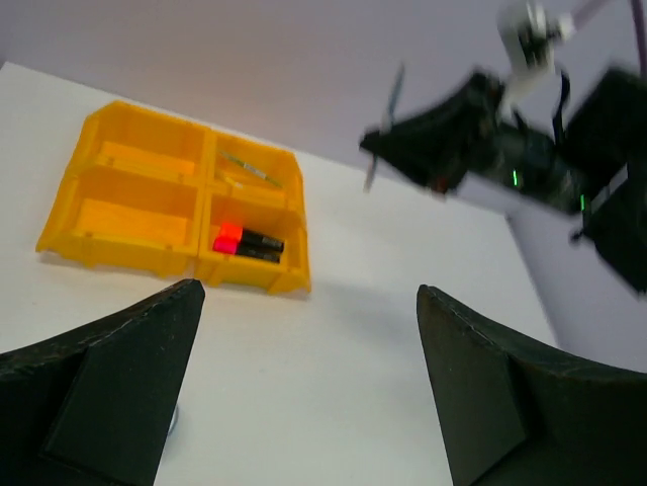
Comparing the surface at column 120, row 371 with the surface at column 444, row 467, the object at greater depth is the surface at column 444, row 467.
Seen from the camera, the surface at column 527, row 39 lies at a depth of 0.281 metres.
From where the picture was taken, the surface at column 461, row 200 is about 0.988 metres away.
